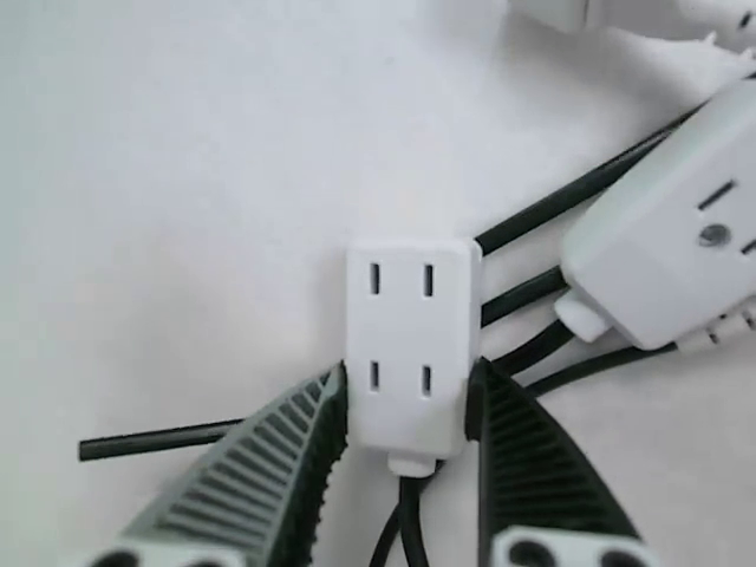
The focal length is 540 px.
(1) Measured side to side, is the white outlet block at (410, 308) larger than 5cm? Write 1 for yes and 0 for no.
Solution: 0
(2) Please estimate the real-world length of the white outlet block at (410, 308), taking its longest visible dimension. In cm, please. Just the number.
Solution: 5.6
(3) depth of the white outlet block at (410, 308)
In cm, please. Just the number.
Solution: 12.1
